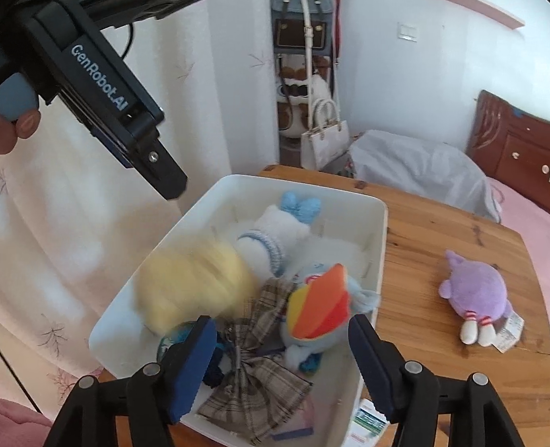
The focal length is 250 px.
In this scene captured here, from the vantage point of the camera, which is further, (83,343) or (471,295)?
(83,343)

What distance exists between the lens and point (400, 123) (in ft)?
3.08

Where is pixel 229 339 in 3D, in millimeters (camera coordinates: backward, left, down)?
(-232, 48, 120)

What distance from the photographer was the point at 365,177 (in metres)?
0.69

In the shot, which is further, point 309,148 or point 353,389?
point 309,148

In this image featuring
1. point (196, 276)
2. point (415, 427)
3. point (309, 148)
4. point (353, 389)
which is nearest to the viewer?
point (415, 427)

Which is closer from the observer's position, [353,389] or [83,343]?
[353,389]

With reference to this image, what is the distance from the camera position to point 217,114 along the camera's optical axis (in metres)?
0.42

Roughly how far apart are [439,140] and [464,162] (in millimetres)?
322

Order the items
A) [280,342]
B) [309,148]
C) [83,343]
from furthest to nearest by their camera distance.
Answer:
1. [309,148]
2. [83,343]
3. [280,342]

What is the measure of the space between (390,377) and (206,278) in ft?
0.68

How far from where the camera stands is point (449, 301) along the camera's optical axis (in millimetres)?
243

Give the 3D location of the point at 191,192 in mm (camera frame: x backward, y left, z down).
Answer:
(-468, 165, -65)

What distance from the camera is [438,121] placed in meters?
0.84

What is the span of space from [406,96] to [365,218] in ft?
2.94

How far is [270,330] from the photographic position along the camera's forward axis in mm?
211

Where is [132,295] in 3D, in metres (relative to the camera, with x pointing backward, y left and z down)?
(-0.220, 0.153, 0.071)

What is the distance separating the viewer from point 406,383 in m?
0.06

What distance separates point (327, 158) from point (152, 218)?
0.60 meters

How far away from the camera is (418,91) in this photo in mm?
817

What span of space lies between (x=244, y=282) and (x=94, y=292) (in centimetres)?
26.0

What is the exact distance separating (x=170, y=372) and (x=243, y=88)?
53.2 cm

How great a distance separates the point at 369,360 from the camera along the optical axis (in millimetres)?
76
